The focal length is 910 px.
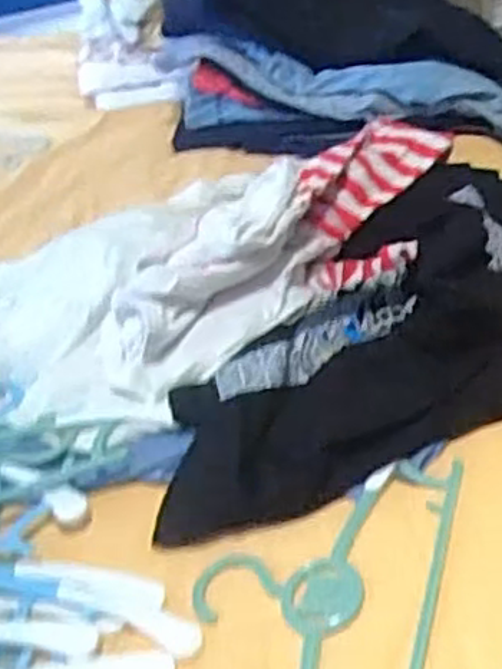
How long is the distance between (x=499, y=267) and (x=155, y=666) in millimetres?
425

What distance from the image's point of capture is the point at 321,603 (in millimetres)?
606

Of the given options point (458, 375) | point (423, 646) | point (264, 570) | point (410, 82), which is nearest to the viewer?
point (423, 646)

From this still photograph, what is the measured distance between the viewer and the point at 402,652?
1.877 feet

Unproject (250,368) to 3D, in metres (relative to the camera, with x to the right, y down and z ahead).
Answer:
(0.001, 0.024, 0.709)

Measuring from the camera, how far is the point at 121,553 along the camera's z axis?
674mm

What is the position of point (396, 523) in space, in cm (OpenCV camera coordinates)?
(10.2, 12.9, 63.9)

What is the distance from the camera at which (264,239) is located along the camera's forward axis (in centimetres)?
78.0

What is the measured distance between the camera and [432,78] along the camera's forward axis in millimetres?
1028

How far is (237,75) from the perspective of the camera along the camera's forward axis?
1.09 meters

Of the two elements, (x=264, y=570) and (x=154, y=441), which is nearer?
(x=264, y=570)

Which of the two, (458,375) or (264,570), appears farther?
(458,375)

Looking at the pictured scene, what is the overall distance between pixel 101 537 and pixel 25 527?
0.186 ft

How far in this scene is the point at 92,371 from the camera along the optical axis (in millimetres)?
797

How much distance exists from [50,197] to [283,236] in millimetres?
433

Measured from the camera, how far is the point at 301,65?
105.9cm

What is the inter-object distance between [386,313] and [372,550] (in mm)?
226

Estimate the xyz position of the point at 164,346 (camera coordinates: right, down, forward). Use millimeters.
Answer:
(-70, 8, 781)

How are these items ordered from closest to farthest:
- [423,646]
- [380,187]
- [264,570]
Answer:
1. [423,646]
2. [264,570]
3. [380,187]

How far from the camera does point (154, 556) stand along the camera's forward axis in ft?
2.19

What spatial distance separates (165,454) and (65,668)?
6.63 inches

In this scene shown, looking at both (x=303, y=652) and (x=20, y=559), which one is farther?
(x=20, y=559)

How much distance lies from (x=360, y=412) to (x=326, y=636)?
16.7 centimetres
